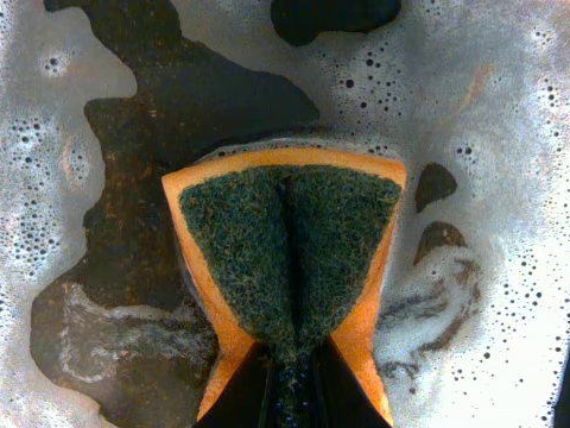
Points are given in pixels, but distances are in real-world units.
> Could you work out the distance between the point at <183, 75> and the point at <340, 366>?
about 3.1 in
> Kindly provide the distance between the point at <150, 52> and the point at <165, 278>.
about 2.3 in
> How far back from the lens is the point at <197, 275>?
about 3.6 in
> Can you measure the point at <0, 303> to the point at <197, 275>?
about 2.3 in
